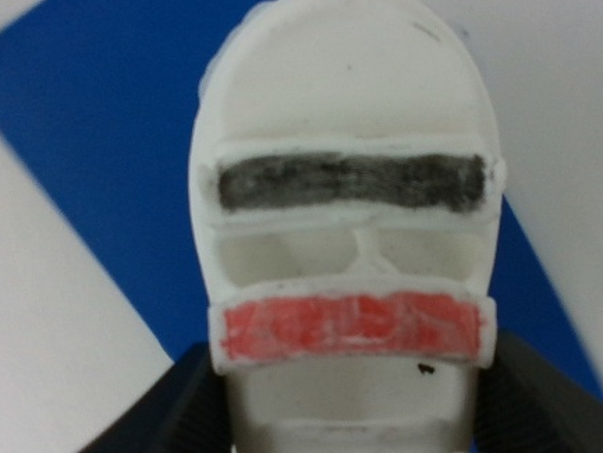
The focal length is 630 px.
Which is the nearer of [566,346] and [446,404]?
[446,404]

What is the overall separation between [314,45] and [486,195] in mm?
35

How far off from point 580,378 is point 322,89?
0.416 ft

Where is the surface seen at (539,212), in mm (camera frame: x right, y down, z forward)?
(62, -4, 163)

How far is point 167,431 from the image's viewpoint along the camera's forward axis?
0.083 metres

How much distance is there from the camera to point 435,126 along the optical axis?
9.4 cm

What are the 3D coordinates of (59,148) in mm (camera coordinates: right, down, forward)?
(-59, -19, 158)

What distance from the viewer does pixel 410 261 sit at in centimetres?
9.5

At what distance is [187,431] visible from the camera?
0.088m

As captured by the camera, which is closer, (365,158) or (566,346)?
(365,158)

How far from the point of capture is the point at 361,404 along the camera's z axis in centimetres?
9.0

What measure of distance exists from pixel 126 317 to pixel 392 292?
0.334 feet

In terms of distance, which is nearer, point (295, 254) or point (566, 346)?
point (295, 254)

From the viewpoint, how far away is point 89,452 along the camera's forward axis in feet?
0.261

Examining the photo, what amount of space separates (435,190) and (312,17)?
0.034 meters

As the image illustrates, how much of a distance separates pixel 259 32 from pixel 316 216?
0.032 metres

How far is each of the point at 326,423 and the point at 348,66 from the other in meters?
0.053

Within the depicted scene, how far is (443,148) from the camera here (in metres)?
0.093

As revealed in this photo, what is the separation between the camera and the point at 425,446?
0.300ft

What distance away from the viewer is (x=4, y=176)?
6.34 inches

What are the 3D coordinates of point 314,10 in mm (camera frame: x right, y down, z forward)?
(2, -34, 100)
